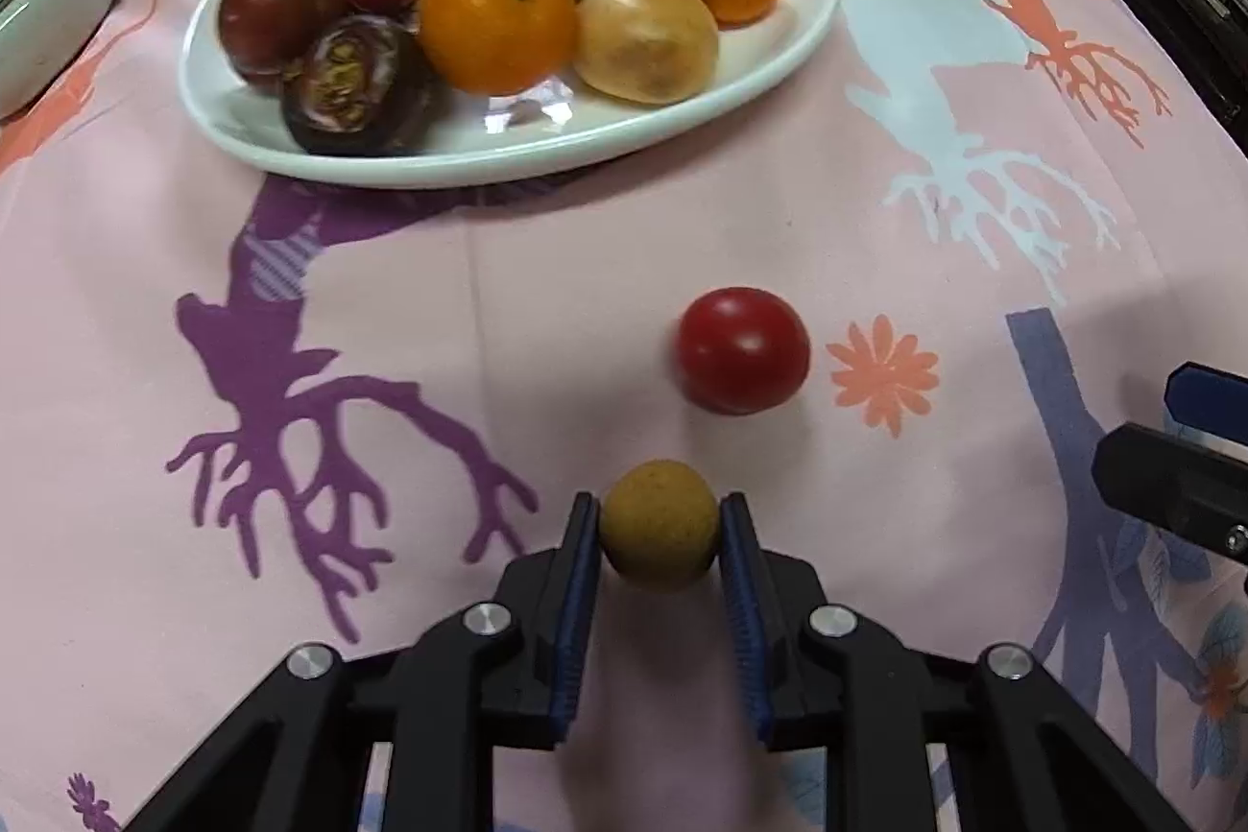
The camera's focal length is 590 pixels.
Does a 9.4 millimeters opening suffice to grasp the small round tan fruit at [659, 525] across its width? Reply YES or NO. NO
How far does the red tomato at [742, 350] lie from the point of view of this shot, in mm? 131
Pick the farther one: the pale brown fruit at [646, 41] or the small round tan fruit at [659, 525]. pale brown fruit
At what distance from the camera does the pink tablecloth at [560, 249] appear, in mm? 157
